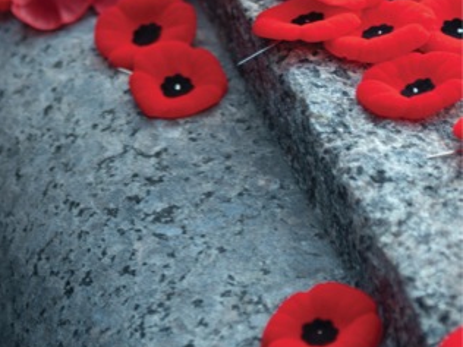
How long do you think the red poppy seen at (386, 32) is?
[A] 5 cm
[B] 3 cm
-> [A] 5 cm
